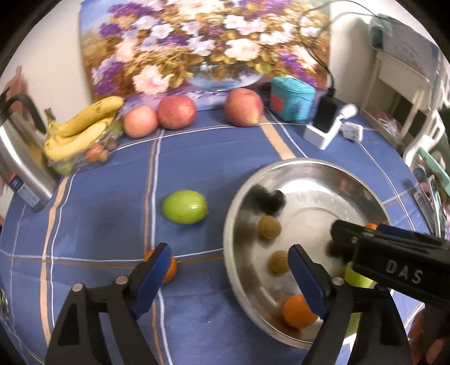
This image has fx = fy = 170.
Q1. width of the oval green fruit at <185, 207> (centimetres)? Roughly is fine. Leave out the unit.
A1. 5

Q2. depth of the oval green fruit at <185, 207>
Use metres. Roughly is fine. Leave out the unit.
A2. 0.18

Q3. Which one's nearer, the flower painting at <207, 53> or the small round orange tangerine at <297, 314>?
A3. small round orange tangerine

